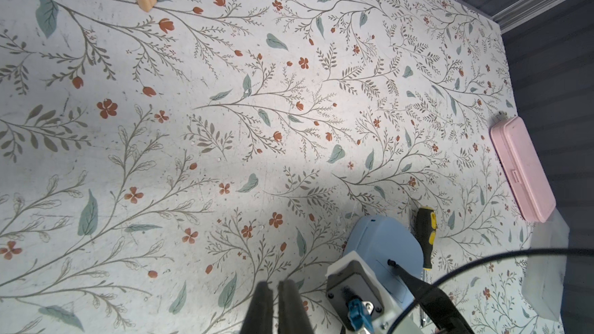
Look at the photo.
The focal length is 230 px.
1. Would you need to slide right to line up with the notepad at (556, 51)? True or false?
Not in the image
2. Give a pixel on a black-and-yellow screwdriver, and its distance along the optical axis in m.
(425, 231), 0.33m
